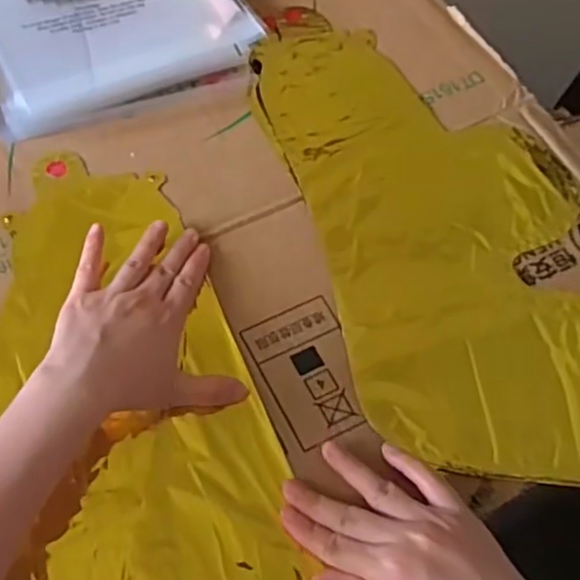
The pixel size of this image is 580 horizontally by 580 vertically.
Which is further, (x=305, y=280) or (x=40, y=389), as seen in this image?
(x=305, y=280)

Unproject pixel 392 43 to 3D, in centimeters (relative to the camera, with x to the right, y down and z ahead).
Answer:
(8.3, -20.9, 60.4)

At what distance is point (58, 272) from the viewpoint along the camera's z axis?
461 mm

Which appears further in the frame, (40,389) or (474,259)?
(474,259)

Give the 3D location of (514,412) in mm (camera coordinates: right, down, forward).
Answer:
(141, 79, 468)

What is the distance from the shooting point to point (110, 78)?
0.535 meters

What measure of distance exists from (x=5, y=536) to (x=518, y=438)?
12.51 inches

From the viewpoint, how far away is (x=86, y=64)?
0.533 metres

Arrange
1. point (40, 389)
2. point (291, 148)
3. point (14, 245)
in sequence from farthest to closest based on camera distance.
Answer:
point (291, 148) > point (14, 245) > point (40, 389)

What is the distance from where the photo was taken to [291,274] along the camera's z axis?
1.618 feet

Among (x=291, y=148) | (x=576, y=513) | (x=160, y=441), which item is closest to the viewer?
(x=160, y=441)

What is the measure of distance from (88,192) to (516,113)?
0.347 meters

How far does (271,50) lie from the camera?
57.3cm

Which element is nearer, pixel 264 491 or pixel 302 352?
pixel 264 491

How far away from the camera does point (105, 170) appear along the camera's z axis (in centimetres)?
50.9

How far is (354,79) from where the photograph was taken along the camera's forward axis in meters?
0.570

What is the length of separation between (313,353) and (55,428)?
186mm

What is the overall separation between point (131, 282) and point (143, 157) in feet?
0.398

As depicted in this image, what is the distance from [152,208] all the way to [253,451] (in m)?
0.191

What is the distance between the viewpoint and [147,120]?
1.751 feet

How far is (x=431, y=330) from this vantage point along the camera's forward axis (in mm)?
486

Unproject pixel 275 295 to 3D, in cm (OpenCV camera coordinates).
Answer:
(-1.2, 0.4, 48.5)

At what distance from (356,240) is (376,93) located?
136 mm
